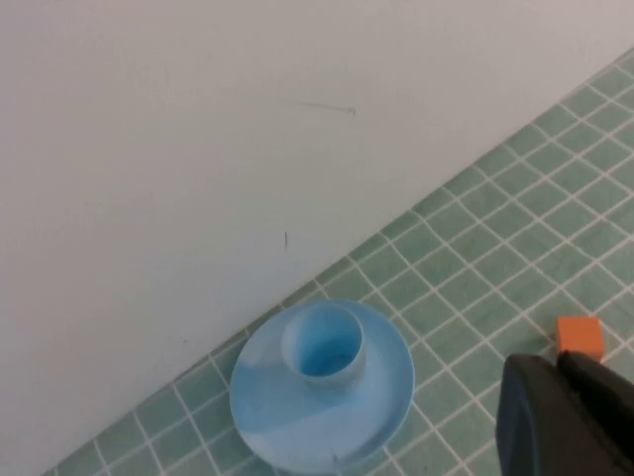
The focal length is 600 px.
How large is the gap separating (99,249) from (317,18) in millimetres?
266

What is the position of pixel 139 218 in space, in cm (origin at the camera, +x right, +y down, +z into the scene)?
(-15.4, -2.2, 51.9)

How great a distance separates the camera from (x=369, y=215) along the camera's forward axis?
70.2 centimetres

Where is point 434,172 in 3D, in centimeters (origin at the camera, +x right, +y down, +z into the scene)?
(13.9, -8.6, 72.5)

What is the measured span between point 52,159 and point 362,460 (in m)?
0.385

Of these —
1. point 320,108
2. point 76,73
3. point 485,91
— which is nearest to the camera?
point 76,73

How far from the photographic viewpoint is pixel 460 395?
1.968ft

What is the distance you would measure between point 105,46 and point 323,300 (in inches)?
15.15

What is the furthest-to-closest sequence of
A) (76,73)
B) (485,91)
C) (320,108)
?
1. (485,91)
2. (320,108)
3. (76,73)

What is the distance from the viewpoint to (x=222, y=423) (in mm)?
655

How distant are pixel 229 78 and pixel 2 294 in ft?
0.824

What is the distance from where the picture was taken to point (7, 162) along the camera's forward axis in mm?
416

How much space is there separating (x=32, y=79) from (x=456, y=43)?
40.5cm

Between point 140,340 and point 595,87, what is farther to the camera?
point 595,87

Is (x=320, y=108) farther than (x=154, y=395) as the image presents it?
No

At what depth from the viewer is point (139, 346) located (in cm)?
63.1

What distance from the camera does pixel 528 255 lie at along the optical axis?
0.674 metres

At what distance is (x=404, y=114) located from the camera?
632 mm

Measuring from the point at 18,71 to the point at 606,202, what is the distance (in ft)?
1.980

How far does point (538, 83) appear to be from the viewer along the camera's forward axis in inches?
29.12

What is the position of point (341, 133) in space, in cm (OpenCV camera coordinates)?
(2.2, -10.9, 59.4)

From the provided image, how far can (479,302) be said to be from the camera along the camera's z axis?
0.654 m

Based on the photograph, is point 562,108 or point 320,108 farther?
point 562,108
